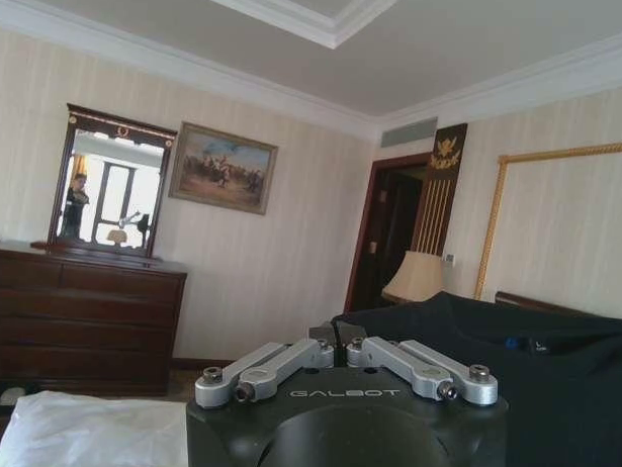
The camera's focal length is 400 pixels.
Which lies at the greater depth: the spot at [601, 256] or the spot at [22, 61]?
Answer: the spot at [22, 61]
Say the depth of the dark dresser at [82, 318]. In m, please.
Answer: about 2.5 meters
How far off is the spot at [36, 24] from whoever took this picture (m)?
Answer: about 2.7 meters
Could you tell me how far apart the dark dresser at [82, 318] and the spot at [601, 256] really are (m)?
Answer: about 2.9 meters
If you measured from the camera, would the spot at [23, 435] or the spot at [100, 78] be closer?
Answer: the spot at [23, 435]
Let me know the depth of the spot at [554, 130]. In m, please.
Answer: about 2.1 meters
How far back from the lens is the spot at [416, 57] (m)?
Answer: about 2.5 meters
